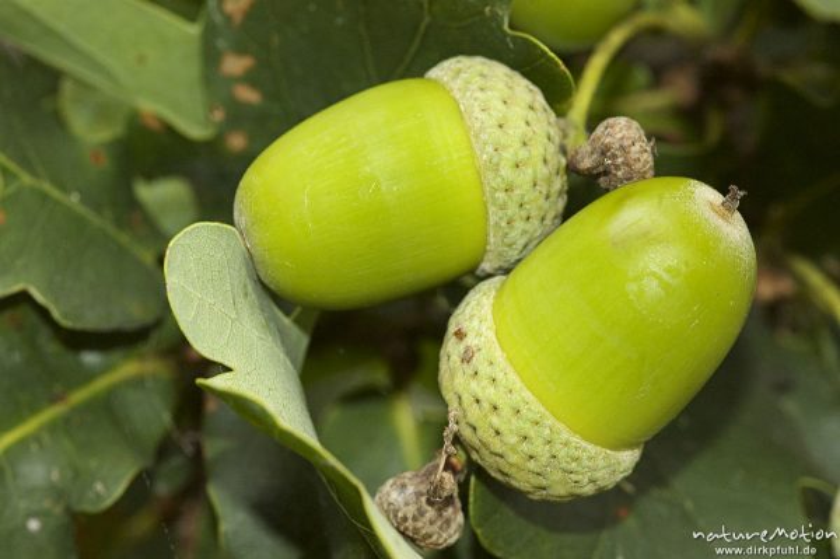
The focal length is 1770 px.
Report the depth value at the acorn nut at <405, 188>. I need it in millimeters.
143 millimeters.
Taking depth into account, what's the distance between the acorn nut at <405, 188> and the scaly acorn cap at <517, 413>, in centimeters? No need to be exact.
2 centimeters.
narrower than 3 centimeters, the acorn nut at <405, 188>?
Yes.
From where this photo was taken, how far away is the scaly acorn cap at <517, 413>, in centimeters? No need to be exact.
14 centimeters.
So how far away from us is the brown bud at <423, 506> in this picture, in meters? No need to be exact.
0.14 meters.
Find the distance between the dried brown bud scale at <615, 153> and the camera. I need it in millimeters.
145 millimeters.
